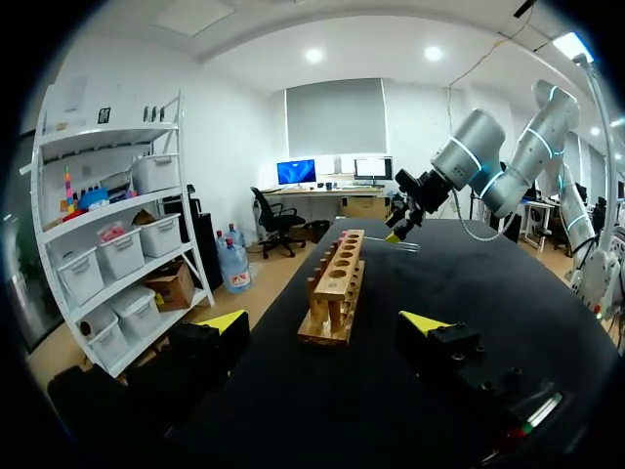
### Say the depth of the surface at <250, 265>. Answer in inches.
88.6 in.

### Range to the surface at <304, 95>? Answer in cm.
256.5 cm.

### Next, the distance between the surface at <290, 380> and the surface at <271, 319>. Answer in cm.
12.0 cm.

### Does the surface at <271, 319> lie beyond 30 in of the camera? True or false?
False.

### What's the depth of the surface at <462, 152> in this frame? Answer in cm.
31.2 cm.

